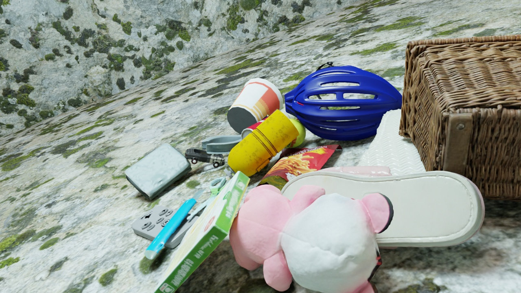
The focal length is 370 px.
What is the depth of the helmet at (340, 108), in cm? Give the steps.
Opposite edges: (284, 101), (401, 101)
True size across the view ≈ 25.4 cm
Apparent size = 401 − 284 = 117 px
Distance from the camera = focal length × true size ÷ apparent size = 370 × 25.4 ÷ 117 = 80.3 cm
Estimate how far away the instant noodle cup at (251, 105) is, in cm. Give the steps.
Opposite edges: (227, 119), (278, 89)
True size across the view ≈ 16.1 cm
Apparent size = √((278 − 227)² + (119 − 89)²) = 59 px
Distance from the camera = focal length × true size ÷ apparent size = 370 × 16.1 ÷ 59 = 101.0 cm
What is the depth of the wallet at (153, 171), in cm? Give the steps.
Opposite edges: (135, 187), (181, 153)
True size across the view ≈ 13.5 cm
Apparent size = √((181 − 135)² + (187 − 153)²) = 57 px
Distance from the camera = focal length × true size ÷ apparent size = 370 × 13.5 ÷ 57 = 87.6 cm
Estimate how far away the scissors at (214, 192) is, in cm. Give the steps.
Opposite edges: (220, 177), (191, 219)
True size across the view ≈ 9.9 cm
Apparent size = √((220 − 191)² + (219 − 177)²) = 51 px
Distance from the camera = focal length × true size ÷ apparent size = 370 × 9.9 ÷ 51 = 71.8 cm
